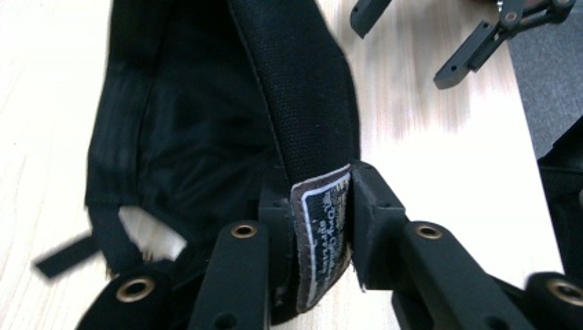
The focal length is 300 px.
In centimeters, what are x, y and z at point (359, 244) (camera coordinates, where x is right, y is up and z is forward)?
(2.0, -2.3, 8.4)

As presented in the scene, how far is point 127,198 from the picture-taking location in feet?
0.69

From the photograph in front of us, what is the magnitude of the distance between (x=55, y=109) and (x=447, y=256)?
302 mm

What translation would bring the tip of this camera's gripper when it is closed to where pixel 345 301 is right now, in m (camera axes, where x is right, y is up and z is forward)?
(0.023, -0.076, 0.065)

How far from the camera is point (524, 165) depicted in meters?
0.20

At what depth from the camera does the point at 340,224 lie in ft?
0.29

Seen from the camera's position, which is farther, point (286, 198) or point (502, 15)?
point (502, 15)

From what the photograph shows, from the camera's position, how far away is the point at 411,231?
0.07m

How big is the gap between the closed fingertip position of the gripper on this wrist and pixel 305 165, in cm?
3.0

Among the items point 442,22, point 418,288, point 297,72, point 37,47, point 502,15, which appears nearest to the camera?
point 418,288

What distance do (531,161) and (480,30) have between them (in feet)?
0.32

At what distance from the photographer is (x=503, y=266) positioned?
7.05 inches

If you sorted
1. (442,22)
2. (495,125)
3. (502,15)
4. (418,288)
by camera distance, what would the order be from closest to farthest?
1. (418,288)
2. (502,15)
3. (495,125)
4. (442,22)

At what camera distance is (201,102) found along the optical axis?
22.5cm

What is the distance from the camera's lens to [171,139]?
8.72 inches

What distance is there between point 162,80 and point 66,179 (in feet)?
0.34

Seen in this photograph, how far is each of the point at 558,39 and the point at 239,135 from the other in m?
1.35

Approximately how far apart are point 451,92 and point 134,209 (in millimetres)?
250

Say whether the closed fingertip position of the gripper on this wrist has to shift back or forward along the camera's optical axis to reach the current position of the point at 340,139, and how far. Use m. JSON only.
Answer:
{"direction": "back", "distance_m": 0.022}

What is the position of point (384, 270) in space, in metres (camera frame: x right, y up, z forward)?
(0.025, -0.028, 0.080)

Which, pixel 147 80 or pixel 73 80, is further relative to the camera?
pixel 73 80

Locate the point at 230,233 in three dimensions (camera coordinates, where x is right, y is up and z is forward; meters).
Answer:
(-0.014, -0.016, 0.071)

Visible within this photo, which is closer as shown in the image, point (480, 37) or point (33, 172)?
point (480, 37)

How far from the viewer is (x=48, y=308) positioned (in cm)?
18.7

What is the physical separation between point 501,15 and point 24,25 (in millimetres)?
402

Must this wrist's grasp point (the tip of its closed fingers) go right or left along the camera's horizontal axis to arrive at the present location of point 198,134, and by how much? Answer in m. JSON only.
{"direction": "left", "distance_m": 0.079}

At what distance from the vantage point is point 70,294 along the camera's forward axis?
0.19 meters
